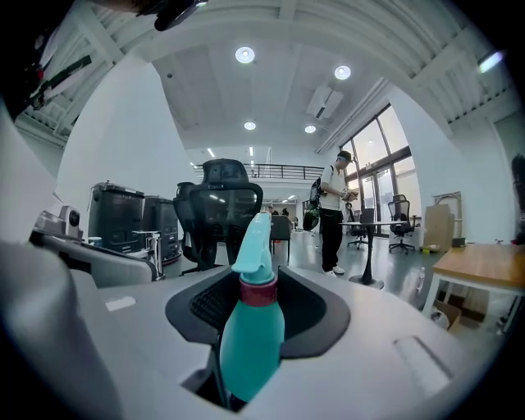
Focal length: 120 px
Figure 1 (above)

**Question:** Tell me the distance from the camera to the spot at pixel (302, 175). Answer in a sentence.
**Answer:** The spot at pixel (302, 175) lies at roughly 593 cm from the camera.

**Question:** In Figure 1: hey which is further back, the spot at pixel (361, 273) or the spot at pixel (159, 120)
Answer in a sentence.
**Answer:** Looking at the spot at pixel (361, 273) and the spot at pixel (159, 120), the one further back is the spot at pixel (159, 120).

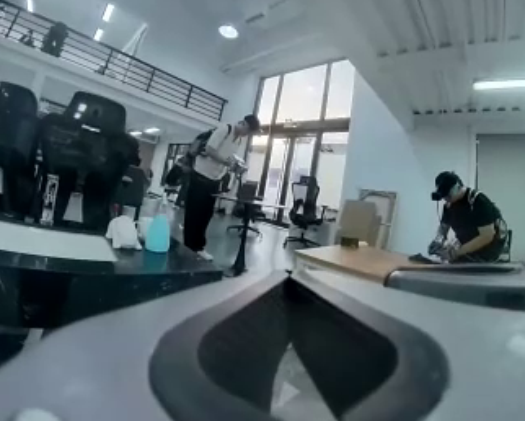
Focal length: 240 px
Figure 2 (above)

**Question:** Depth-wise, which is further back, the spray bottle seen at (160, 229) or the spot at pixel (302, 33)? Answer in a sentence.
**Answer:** Of the spray bottle seen at (160, 229) and the spot at pixel (302, 33), the one sitting further away is the spot at pixel (302, 33).

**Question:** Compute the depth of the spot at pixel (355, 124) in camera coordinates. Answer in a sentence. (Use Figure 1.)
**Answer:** From where the picture was taken, the spot at pixel (355, 124) is about 346 cm away.

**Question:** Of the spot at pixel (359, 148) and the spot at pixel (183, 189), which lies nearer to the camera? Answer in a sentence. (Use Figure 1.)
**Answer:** Weighing the spot at pixel (359, 148) against the spot at pixel (183, 189) for camera distance, the nearer is the spot at pixel (183, 189).

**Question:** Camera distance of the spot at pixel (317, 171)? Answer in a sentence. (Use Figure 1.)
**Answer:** In camera coordinates, the spot at pixel (317, 171) has a depth of 598 cm.

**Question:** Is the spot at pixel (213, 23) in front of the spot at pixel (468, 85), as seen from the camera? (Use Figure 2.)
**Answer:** no

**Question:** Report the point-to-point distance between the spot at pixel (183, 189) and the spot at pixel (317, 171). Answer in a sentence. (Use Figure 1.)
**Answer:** A string stretched from the spot at pixel (183, 189) to the spot at pixel (317, 171) would measure 630 cm.

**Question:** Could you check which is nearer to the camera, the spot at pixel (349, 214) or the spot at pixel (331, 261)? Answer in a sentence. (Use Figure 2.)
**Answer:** Of the spot at pixel (349, 214) and the spot at pixel (331, 261), the camera is closer to the spot at pixel (331, 261).

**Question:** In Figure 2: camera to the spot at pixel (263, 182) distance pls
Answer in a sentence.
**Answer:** The depth at the spot at pixel (263, 182) is 630 cm.

